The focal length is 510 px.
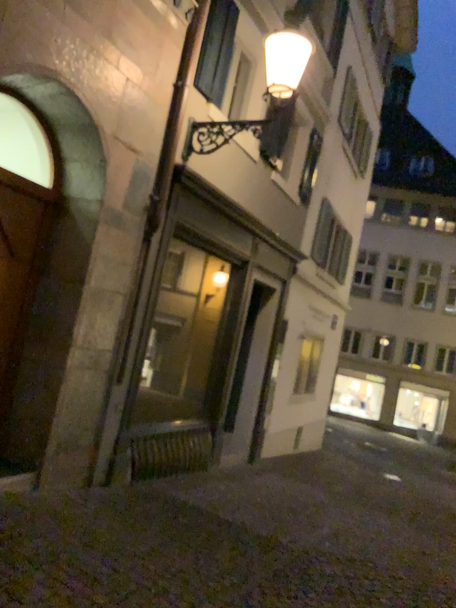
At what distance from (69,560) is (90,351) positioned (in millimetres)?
1804

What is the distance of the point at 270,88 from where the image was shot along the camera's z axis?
15.9 feet

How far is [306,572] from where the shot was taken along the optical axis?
3943 millimetres

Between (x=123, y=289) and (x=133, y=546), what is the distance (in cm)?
218

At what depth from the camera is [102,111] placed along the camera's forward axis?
4152 millimetres

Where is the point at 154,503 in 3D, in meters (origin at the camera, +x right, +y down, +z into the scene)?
(-0.65, 1.84, 4.55)

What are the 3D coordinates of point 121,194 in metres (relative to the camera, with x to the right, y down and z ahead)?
(-0.94, -0.91, 4.53)

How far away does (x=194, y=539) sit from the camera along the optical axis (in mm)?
3951

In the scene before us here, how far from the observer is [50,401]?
4219 mm

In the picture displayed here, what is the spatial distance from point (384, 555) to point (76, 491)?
9.24ft

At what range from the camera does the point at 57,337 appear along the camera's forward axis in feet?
14.0

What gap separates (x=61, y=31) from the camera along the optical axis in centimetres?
367

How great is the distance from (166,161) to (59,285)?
5.15 ft

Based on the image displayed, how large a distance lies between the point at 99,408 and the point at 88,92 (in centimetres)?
269

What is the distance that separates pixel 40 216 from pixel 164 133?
4.62 ft

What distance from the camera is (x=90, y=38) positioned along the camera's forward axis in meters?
3.89

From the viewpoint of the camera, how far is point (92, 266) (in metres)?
4.32

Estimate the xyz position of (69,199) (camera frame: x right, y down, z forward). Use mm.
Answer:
(-1370, -847, 4418)
